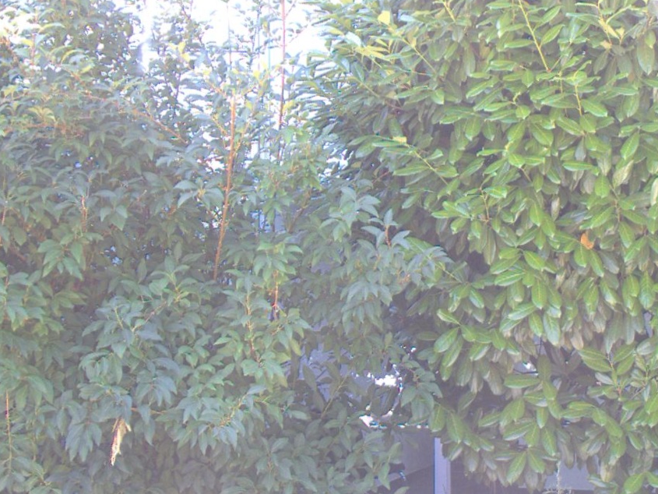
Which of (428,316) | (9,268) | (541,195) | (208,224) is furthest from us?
(428,316)

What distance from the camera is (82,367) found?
4.19 meters

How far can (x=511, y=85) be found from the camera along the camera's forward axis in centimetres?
425

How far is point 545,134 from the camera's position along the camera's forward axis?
4085 millimetres

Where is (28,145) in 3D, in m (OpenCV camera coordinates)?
(-0.93, -0.30, 4.08)

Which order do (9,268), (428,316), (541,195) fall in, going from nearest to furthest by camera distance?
(9,268)
(541,195)
(428,316)

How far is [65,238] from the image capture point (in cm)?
408

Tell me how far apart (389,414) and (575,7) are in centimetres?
161

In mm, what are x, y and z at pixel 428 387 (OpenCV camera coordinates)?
(397, 534, 5009)

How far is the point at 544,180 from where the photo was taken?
4.13 metres

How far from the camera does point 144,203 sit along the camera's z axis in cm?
452

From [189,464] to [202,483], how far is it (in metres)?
0.15

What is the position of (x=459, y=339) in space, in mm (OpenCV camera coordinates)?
(450, 303, 4299)

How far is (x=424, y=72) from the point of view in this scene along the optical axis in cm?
459

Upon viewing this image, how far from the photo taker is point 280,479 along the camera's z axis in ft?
13.0

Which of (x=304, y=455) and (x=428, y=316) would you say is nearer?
(x=304, y=455)

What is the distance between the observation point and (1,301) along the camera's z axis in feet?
12.0

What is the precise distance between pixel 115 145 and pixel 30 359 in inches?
28.6

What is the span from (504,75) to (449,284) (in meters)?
0.71

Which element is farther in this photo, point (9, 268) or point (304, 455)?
point (304, 455)

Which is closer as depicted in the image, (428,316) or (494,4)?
(494,4)

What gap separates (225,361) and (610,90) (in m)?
1.48

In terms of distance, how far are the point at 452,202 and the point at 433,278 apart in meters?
0.26
